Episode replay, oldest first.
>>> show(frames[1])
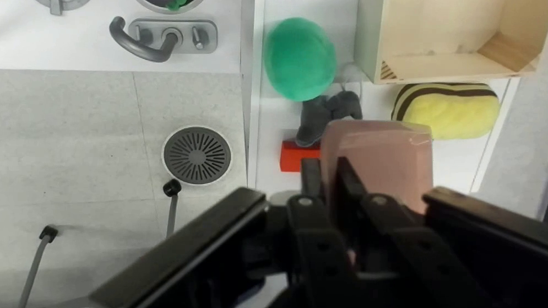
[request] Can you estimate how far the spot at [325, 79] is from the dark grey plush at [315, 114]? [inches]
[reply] 2.2
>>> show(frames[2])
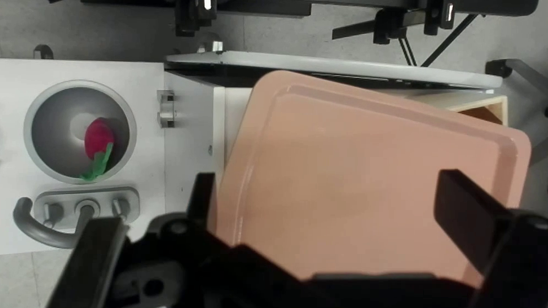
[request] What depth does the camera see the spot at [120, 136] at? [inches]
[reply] 25.4
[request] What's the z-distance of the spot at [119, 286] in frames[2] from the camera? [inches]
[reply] 4.0
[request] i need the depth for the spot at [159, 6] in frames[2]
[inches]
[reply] 39.8
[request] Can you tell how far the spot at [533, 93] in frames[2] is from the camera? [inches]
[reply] 59.8
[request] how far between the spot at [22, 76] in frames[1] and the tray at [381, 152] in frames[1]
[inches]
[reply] 53.0
